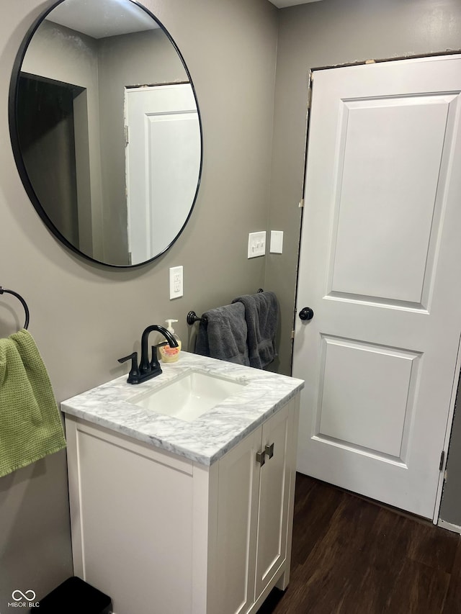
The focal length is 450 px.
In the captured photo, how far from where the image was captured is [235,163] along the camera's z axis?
81.7 inches

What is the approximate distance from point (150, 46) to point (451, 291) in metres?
1.54

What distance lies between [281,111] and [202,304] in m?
1.06

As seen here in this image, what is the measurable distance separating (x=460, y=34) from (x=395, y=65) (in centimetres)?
25

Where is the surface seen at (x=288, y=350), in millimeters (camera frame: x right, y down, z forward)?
(316, 236, 2477)

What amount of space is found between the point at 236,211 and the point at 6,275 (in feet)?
3.86

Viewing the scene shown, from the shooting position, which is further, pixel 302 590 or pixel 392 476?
pixel 392 476

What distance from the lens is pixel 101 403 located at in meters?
1.42

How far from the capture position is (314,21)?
209 cm

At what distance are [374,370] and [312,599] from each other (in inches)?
40.4

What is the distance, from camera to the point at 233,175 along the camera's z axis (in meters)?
2.07

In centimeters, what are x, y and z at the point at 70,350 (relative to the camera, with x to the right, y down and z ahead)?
(-50, 14, 143)

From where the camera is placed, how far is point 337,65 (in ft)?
6.78

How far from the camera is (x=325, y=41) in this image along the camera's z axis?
2.08 m

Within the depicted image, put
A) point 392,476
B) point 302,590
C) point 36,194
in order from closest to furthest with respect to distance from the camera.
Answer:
1. point 36,194
2. point 302,590
3. point 392,476

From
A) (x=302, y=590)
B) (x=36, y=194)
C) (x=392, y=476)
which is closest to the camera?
(x=36, y=194)

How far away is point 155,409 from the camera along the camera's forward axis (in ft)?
5.20

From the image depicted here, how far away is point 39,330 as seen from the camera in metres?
1.32

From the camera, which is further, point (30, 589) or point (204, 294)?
point (204, 294)

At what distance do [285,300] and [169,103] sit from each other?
117 centimetres

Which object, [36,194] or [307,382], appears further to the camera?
[307,382]

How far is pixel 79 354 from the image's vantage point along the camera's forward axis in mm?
1460

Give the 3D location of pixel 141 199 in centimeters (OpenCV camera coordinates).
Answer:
(-32, -38, 161)
